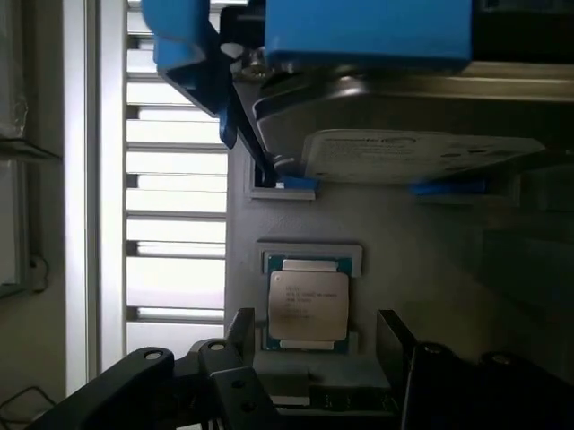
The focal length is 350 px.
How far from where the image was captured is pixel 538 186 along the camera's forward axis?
194mm

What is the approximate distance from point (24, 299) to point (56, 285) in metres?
0.112

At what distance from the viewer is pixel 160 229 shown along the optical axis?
21.0cm

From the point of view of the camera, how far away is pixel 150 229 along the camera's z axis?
21.0cm

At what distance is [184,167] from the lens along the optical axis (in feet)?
0.680

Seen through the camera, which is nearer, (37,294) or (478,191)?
(478,191)

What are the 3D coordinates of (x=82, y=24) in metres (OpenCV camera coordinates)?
(-0.118, -0.113, 0.202)

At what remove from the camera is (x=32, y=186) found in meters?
1.037

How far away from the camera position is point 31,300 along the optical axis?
3.503 feet

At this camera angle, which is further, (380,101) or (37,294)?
(37,294)

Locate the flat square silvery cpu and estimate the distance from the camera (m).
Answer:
(308, 305), 0.188 m

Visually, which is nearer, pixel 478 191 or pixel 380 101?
pixel 380 101

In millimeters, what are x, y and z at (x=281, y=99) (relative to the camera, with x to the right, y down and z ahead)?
(-1, -21, 63)

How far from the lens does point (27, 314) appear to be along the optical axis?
1.071 meters

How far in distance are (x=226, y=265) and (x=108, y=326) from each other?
0.084 meters

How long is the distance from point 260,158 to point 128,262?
128 mm

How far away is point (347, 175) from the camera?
0.158m

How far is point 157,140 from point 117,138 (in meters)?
0.024
